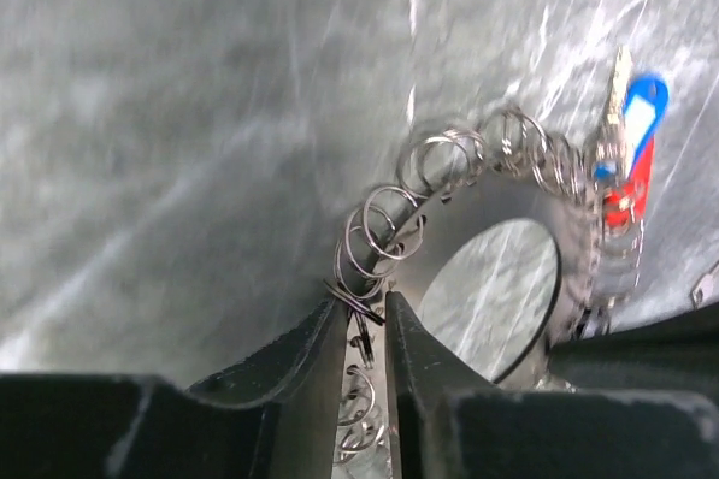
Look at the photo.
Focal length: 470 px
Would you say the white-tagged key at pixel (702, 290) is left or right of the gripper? right
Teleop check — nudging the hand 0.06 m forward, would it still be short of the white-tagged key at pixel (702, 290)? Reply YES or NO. YES.
